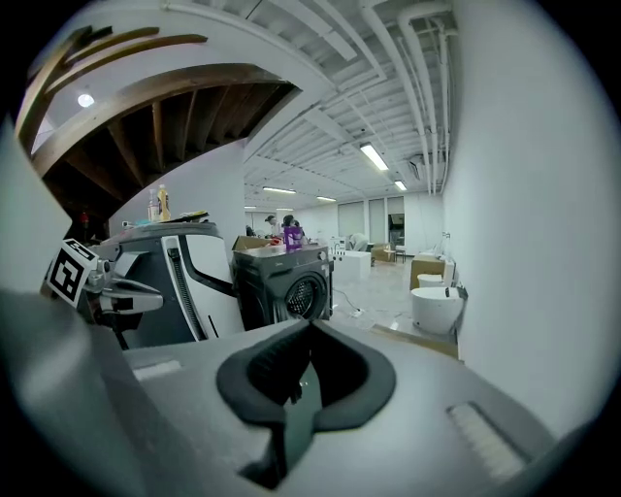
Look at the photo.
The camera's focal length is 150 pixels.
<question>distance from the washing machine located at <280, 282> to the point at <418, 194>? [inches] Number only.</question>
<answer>219.2</answer>
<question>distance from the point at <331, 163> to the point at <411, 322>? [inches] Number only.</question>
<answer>141.6</answer>
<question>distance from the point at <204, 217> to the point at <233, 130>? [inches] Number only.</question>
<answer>64.9</answer>
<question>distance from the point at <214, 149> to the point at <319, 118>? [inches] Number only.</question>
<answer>57.7</answer>
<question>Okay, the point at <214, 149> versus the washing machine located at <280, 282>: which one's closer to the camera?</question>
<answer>washing machine located at <280, 282></answer>
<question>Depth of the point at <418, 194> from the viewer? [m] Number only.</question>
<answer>4.249</answer>
